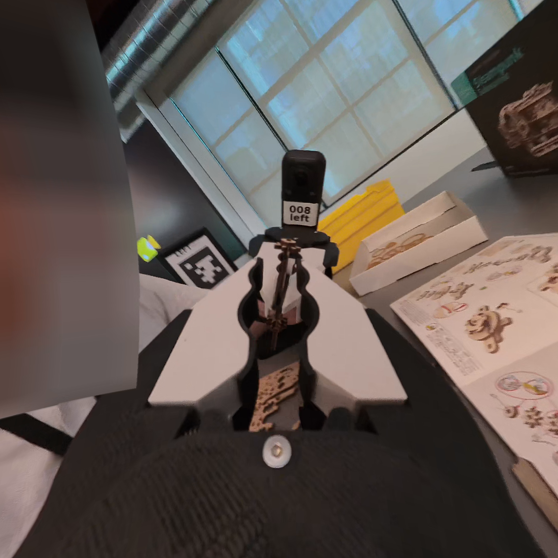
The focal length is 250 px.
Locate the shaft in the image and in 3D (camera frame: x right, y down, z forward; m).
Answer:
[281,281], at (0.002, 0.002, 0.161)

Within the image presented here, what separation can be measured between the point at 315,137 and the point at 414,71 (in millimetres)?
1078

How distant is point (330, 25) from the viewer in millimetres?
2389

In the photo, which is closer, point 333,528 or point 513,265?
point 333,528

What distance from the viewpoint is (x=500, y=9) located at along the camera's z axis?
217.1 centimetres

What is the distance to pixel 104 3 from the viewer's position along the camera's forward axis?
218.5 cm

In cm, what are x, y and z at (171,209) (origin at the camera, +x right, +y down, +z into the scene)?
(-66.7, -43.4, 154.3)

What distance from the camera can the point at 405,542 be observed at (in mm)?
39

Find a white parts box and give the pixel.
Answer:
[417,240]

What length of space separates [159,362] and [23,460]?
0.830 feet

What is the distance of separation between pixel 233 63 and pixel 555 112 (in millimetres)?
3232

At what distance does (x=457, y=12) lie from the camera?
222.0cm

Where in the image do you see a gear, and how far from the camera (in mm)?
[275, 323], 168 mm

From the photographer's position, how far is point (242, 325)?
8.7 cm

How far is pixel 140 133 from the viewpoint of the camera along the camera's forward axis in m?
1.454

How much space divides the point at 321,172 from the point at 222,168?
9.708 ft

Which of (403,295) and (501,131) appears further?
(501,131)

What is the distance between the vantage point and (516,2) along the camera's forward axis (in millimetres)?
2110

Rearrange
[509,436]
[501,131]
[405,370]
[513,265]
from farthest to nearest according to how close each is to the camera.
1. [501,131]
2. [513,265]
3. [509,436]
4. [405,370]

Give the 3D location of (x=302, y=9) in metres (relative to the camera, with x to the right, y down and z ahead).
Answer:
(0.230, -2.611, 2.386)

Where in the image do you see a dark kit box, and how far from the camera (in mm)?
[528, 113], 284 mm
